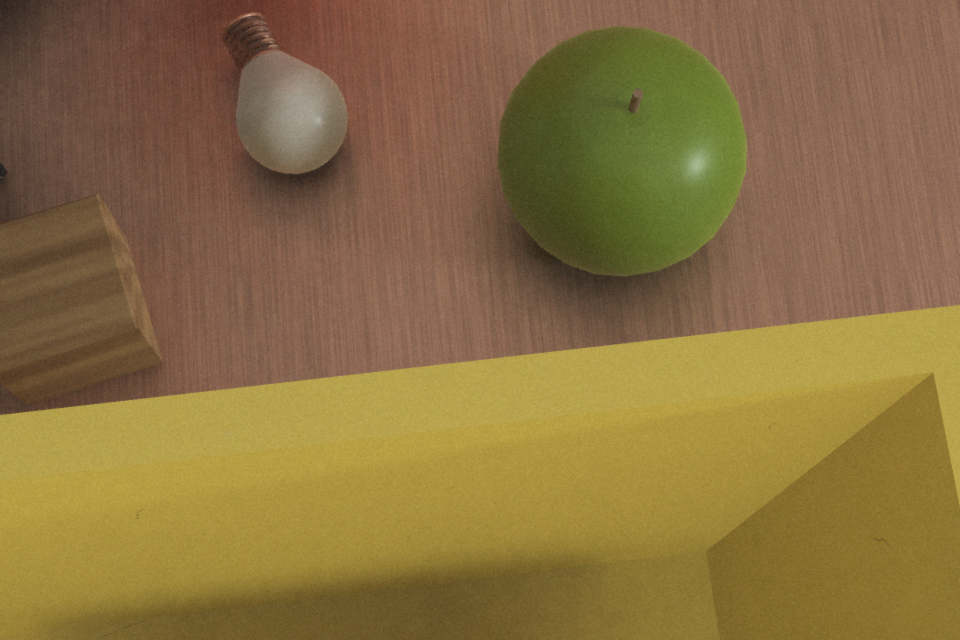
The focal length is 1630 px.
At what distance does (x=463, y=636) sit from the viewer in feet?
1.436

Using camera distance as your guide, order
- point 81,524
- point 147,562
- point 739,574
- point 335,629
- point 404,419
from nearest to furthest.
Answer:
point 404,419 < point 81,524 < point 147,562 < point 739,574 < point 335,629

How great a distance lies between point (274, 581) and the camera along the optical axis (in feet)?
1.276

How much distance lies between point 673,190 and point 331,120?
100 mm

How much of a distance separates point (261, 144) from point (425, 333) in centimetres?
7.0

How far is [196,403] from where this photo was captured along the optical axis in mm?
232

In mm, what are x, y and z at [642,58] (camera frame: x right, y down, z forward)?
(42, -67, 420)

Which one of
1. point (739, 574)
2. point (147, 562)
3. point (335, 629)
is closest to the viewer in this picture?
point (147, 562)

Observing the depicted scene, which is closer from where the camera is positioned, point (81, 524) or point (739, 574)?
point (81, 524)

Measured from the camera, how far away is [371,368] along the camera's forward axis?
18.07 inches

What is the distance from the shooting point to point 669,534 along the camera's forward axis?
0.395 m

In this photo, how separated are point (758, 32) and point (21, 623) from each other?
268 mm

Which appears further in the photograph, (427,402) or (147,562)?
(147,562)

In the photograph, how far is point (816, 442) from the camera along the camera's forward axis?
28.4 cm

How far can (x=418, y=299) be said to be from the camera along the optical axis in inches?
18.29

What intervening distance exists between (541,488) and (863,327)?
8.1cm

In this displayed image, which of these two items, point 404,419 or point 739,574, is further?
point 739,574

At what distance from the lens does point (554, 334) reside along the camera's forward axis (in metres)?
0.463

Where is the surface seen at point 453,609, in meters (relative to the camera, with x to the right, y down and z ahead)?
(-0.007, 0.078, 0.439)

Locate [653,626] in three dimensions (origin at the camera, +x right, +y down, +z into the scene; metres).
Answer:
(0.047, 0.082, 0.439)

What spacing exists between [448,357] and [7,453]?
23.8 cm

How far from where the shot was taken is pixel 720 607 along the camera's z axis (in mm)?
432

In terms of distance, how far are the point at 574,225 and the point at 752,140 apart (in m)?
0.084
